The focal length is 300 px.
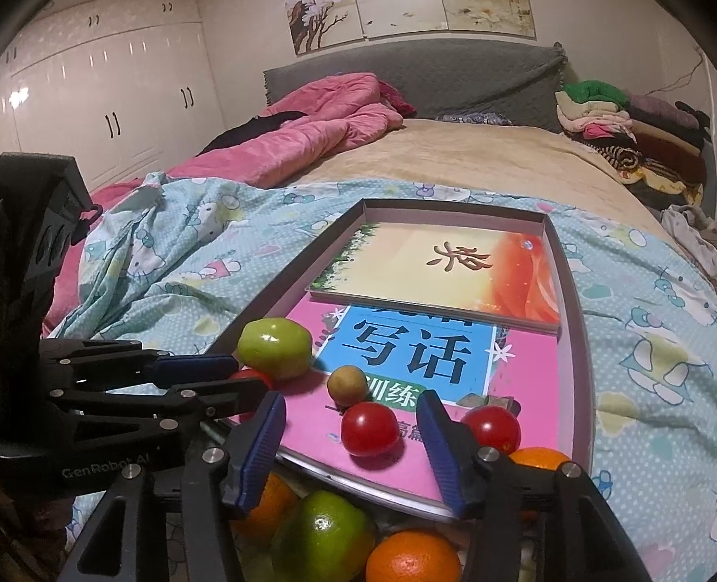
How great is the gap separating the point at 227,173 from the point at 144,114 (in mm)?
2142

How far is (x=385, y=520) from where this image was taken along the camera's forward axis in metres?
0.100

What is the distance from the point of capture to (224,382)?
4.99 inches

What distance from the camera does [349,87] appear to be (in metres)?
1.394

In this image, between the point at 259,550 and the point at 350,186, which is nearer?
the point at 259,550

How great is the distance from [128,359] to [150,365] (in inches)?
0.56

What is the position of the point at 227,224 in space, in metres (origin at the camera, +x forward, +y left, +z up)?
(0.454, 0.219, 0.116)

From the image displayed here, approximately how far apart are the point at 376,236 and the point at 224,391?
22.9 centimetres

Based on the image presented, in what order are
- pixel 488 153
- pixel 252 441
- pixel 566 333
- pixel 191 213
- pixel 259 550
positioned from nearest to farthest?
pixel 252 441 → pixel 259 550 → pixel 566 333 → pixel 191 213 → pixel 488 153

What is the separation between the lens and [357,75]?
1.407 meters

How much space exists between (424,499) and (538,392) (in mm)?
94

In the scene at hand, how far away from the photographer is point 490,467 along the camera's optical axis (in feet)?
0.204

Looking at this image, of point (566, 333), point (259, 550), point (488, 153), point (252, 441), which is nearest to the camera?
point (252, 441)

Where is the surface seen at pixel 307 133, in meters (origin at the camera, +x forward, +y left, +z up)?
(0.731, 0.137, 0.442)

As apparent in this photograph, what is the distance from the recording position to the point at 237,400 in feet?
0.416

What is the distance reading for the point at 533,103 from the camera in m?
1.292

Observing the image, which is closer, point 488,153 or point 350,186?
point 350,186

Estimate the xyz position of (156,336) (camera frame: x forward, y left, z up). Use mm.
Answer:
(252, 210, -42)

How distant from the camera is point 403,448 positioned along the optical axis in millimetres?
135

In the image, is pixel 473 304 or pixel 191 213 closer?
pixel 473 304

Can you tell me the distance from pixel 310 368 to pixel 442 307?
103 mm

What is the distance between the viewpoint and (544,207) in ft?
1.108

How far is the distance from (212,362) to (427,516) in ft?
0.462
